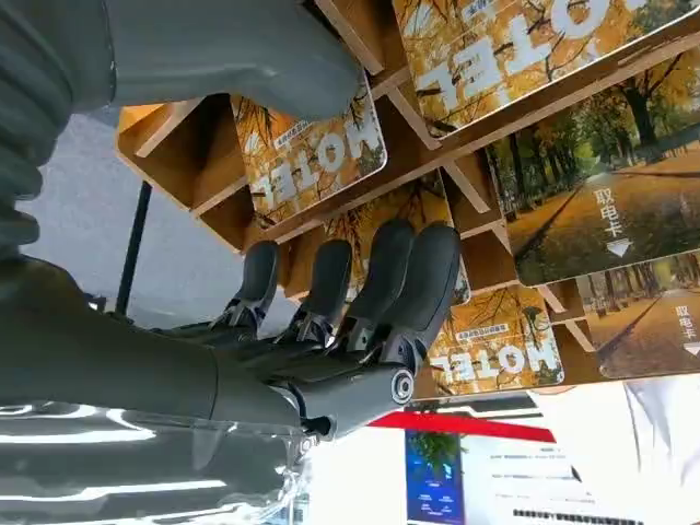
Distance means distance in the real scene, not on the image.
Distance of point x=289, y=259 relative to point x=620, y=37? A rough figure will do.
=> about 15 centimetres
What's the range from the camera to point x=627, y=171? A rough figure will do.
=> about 11 centimetres
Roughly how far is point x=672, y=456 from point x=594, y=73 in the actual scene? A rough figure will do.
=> about 64 centimetres
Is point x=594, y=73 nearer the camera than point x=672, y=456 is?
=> yes
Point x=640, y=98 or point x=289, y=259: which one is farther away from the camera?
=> point x=289, y=259
